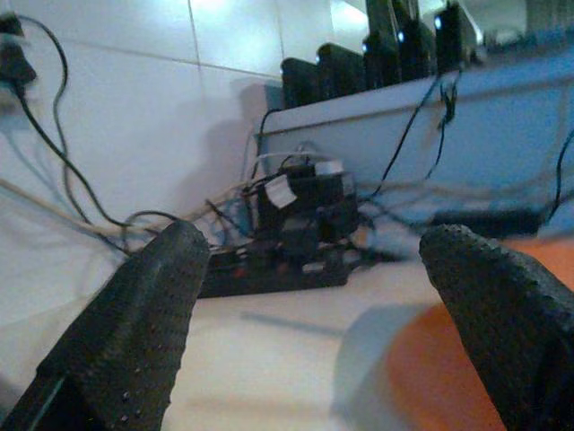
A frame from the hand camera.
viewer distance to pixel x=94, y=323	6.2 cm
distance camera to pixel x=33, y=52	44.0 cm
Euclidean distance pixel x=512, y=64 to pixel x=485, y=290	52.7 cm
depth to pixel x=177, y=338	7.9 cm
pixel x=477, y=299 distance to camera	7.8 cm
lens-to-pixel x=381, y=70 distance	66.4 cm
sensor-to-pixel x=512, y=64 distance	48.0 cm
